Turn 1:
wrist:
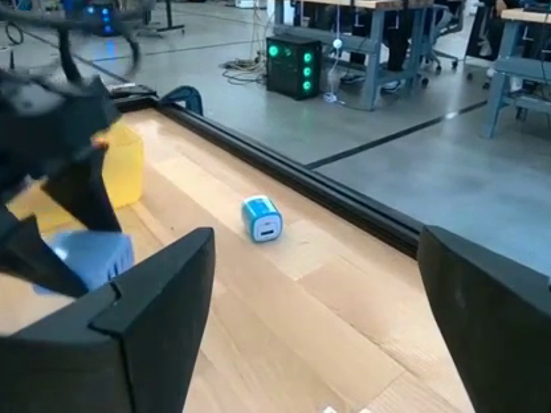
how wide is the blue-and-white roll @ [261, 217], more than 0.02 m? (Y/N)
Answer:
Y
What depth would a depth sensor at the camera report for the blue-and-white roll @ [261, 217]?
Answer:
approx. 0.381 m
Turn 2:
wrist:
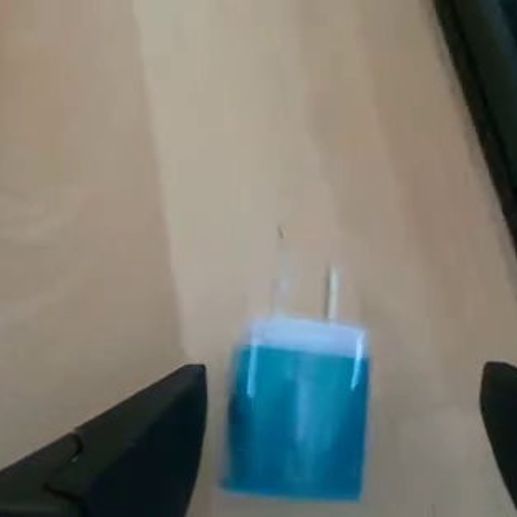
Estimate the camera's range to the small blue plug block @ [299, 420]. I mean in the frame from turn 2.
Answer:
approx. 0.102 m
